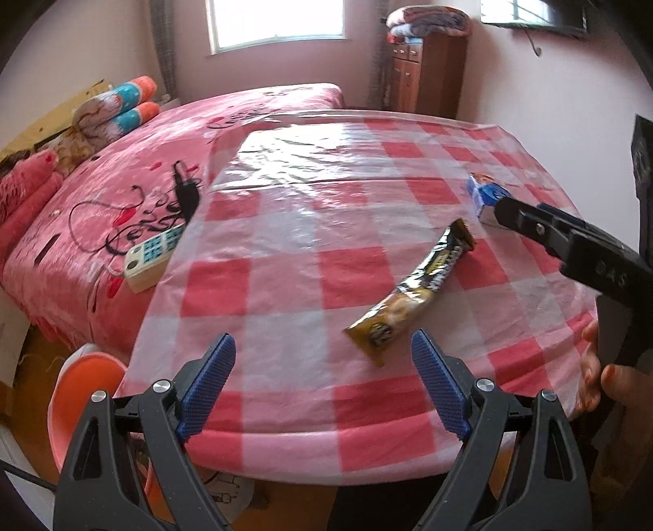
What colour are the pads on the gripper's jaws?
Blue

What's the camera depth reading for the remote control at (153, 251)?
307 millimetres

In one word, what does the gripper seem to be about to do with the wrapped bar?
Grasping

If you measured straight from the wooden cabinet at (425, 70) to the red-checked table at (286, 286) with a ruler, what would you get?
1658 millimetres

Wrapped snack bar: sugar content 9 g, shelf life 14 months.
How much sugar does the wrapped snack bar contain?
9 g

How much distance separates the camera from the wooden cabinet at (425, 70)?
1092 millimetres

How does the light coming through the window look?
Very bright, overexposed

